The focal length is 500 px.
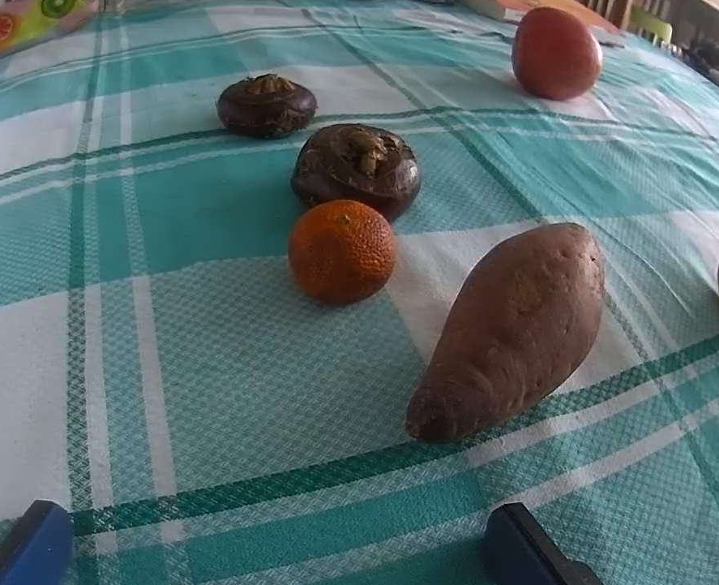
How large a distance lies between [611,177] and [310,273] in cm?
19.8

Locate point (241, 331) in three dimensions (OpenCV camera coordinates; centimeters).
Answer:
(-3.4, 1.1, 14.1)

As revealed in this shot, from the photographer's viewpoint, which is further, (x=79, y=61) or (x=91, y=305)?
(x=79, y=61)

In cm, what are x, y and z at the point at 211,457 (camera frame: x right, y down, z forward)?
(-3.6, 4.0, 11.3)

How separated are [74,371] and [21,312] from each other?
1.38 inches

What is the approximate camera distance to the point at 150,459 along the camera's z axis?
0.110 meters

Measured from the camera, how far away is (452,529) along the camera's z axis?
0.108m

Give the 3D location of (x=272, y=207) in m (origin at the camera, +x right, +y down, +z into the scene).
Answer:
(-0.032, -0.032, 0.184)

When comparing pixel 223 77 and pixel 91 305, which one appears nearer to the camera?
pixel 91 305

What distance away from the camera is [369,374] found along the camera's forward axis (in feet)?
0.449

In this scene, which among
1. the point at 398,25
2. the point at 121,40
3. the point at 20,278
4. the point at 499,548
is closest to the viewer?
the point at 499,548

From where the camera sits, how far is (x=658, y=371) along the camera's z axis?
0.152 m

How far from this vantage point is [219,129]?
0.744 ft

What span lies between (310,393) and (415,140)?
0.149m

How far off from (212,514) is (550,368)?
88 millimetres

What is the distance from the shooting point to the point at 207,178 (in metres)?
0.195

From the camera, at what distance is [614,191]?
238 mm

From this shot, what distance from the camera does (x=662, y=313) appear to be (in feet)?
0.571

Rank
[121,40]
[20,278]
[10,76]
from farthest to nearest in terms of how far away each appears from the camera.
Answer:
1. [121,40]
2. [10,76]
3. [20,278]

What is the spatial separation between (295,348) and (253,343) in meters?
0.012

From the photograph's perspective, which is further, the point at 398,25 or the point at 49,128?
the point at 398,25

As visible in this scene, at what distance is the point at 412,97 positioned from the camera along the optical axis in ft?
0.897

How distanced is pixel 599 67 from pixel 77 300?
1.091 feet
